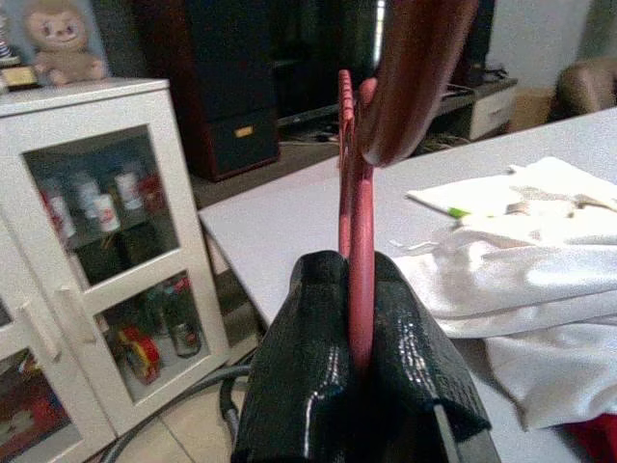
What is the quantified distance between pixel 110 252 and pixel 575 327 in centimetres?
86.4

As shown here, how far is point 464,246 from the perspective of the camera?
1.186ft

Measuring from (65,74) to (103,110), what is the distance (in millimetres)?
243

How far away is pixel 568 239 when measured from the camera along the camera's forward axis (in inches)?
12.33

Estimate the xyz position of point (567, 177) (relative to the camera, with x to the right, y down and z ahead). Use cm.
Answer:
(38.6, -8.1, 58.7)

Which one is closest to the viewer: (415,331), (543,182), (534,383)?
(415,331)

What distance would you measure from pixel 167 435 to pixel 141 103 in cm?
79.5

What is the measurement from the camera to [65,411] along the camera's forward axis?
0.876m

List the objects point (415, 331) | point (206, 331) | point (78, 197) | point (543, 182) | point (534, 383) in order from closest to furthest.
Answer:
point (415, 331), point (534, 383), point (543, 182), point (78, 197), point (206, 331)

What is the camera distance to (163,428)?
99.9cm

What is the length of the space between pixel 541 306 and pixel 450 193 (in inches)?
13.28

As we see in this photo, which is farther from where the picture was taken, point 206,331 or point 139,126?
point 206,331

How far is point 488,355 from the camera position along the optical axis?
0.281m

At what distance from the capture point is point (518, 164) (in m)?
0.655

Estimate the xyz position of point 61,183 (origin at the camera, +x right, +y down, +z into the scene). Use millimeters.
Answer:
(-482, -91, 752)

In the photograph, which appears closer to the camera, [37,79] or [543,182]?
[543,182]

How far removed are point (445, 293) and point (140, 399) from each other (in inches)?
36.22

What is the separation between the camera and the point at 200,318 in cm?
105.3

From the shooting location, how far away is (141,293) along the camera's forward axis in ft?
3.090

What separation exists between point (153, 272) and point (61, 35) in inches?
22.30

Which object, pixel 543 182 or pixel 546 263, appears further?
pixel 543 182

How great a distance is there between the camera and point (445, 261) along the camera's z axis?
37.0cm

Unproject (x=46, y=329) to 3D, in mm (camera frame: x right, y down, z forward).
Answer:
(-528, 196, 779)
